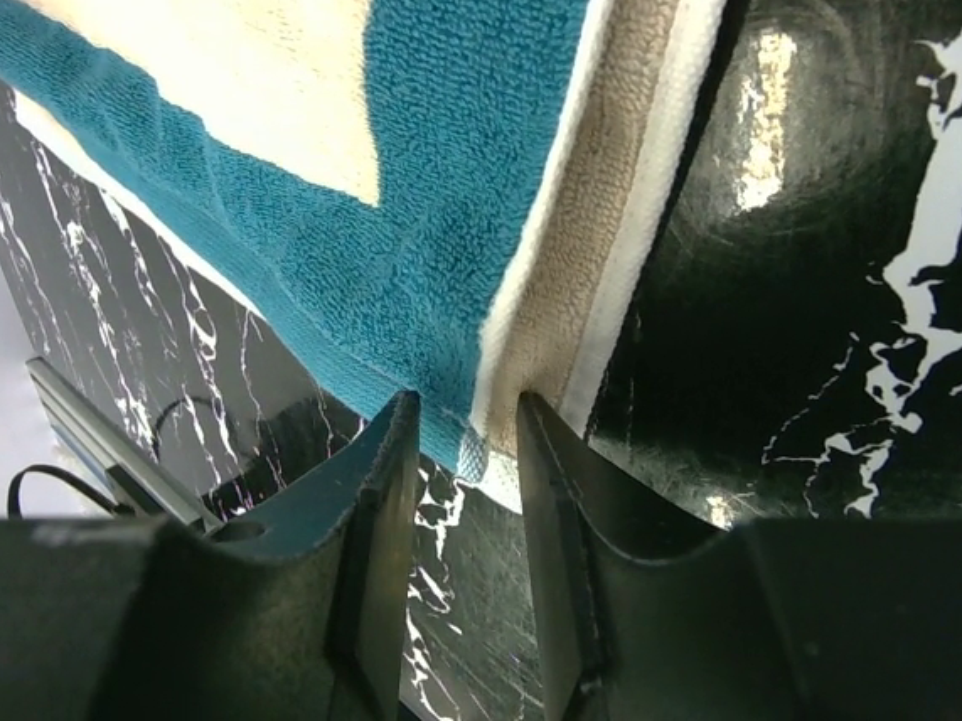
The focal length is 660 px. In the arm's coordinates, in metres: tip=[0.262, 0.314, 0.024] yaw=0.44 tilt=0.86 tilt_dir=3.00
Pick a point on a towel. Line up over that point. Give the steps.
Towel: at (406, 123)
Spot straight below the gripper: (470, 408)
Error right in the picture ≈ -0.016 m
Error up in the picture ≈ 0.060 m
Picture right, in the arm's axes = (cos(yaw), sin(yaw)) = (cos(0.44), sin(0.44)) = (0.905, 0.426)
Picture up, in the arm's axes = (-sin(yaw), cos(yaw)) = (-0.426, 0.905)
Move = error right × picture right + error up × picture up = -0.016 × (0.905, 0.426) + 0.060 × (-0.426, 0.905) = (-0.040, 0.047) m
Goal = tip + move = (0.262, 0.314) + (-0.040, 0.047) = (0.222, 0.361) m
Distance to move = √((-0.040)² + 0.047²) = 0.062 m
Already lined up (within 0.02 m)? 0.062 ≥ 0.02, so no
